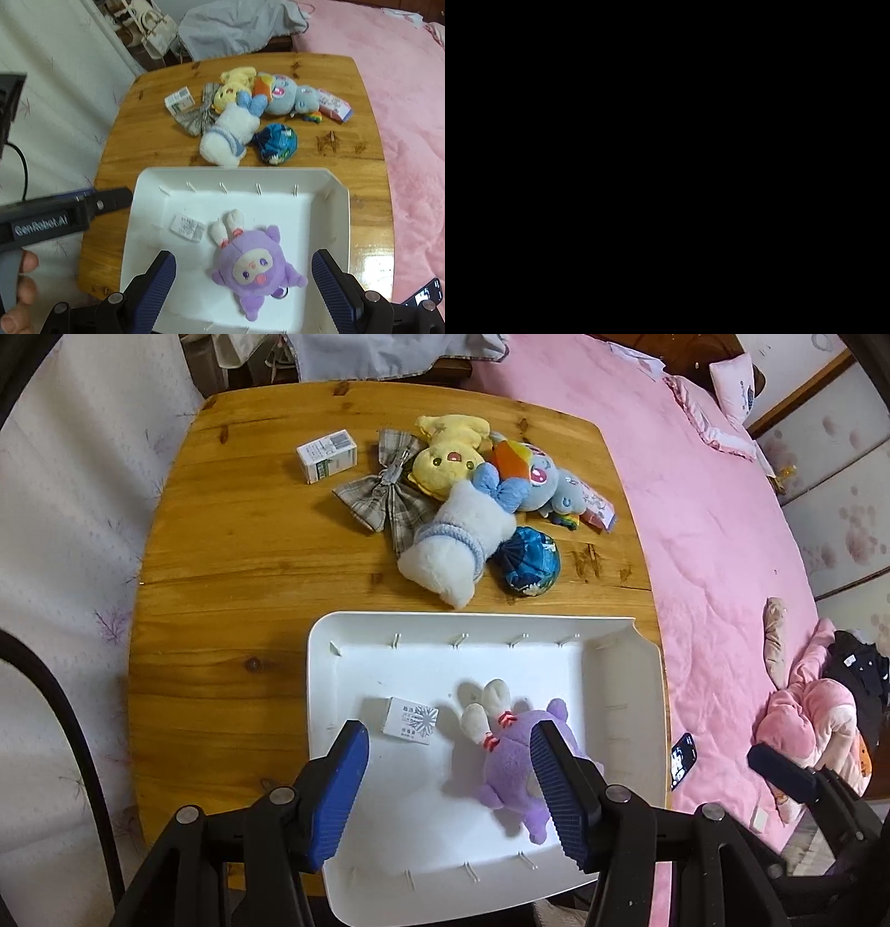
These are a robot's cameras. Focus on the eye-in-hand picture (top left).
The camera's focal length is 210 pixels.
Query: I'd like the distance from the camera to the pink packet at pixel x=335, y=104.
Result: 36.4 centimeters
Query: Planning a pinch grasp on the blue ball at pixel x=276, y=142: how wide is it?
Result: 7.3 centimeters
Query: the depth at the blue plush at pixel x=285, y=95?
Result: 36.1 centimeters
